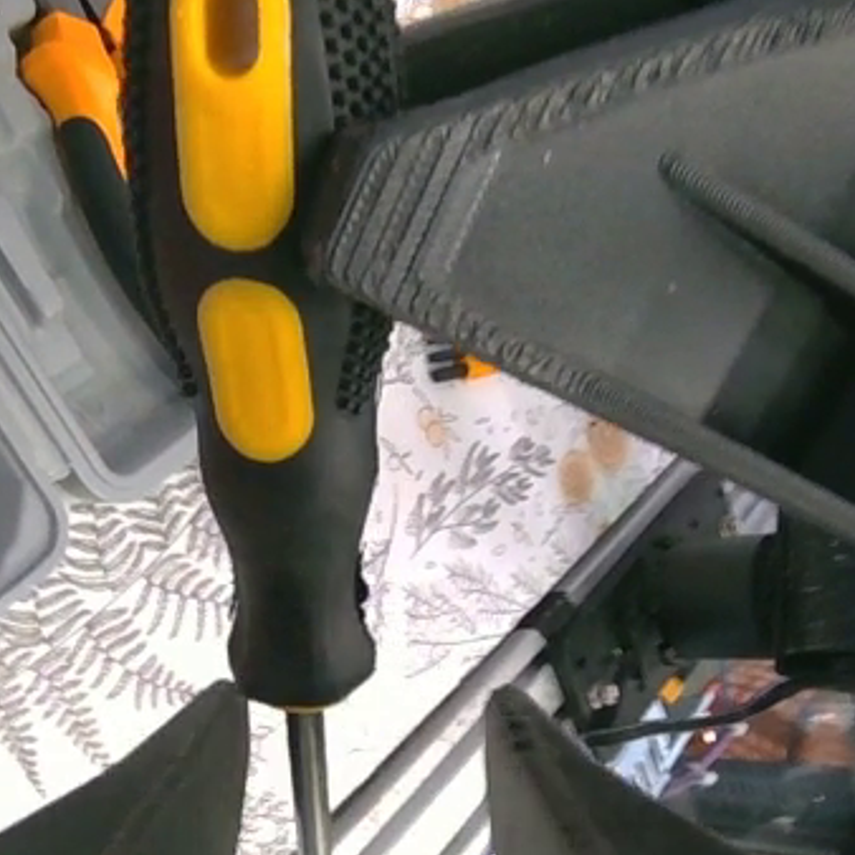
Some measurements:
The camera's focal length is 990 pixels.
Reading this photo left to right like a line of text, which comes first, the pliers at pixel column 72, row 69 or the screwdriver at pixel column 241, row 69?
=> the pliers
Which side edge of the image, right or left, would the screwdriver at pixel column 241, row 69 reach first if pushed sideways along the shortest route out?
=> left
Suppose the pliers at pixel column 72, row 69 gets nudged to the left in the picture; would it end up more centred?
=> no
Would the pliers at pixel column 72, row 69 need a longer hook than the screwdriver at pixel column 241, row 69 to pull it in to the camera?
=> yes
